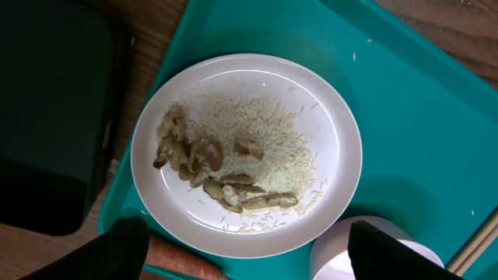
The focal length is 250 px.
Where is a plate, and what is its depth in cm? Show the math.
Position in the image: (246, 76)
Endpoints: (131, 155), (361, 155)
Size in pixels = 361 − 131 = 230 px
Physical size ≈ 18.3 cm
Depth = focal length × physical size / size in pixels = 250 × 18.3 / 230 = 19.9 cm
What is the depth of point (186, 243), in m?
0.234
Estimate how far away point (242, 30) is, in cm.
18.5
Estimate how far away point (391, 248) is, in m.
0.070
